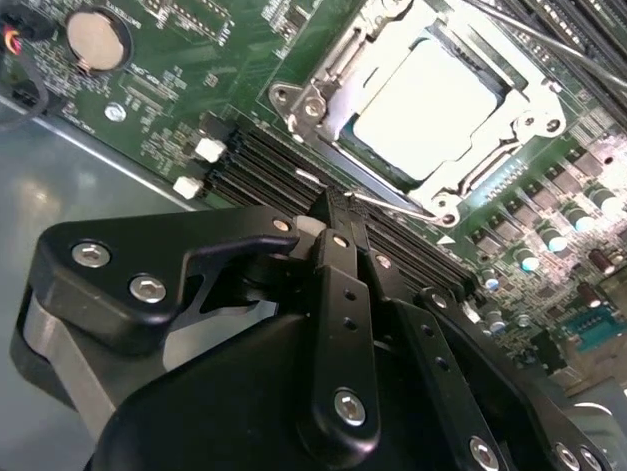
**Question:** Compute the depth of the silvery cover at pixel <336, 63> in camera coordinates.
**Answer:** The camera is separated from the silvery cover at pixel <336, 63> by 14.3 centimetres.

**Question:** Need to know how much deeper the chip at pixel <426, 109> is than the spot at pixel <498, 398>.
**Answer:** The additional distance from the camera to the chip at pixel <426, 109>, beyond the spot at pixel <498, 398>, is 5.5 centimetres.

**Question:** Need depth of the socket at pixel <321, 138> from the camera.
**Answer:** The camera is separated from the socket at pixel <321, 138> by 16.1 centimetres.

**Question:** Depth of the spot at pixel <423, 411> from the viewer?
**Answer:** From the viewpoint of this photo, the spot at pixel <423, 411> is 7.4 centimetres away.

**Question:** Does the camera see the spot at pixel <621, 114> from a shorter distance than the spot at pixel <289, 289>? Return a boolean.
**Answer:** false

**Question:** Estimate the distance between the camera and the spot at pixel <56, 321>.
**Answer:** Looking through the camera, the spot at pixel <56, 321> is about 6.8 centimetres away.

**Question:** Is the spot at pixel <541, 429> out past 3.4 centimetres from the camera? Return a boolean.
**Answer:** true

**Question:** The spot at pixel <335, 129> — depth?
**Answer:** The spot at pixel <335, 129> lies at roughly 15.5 centimetres from the camera.

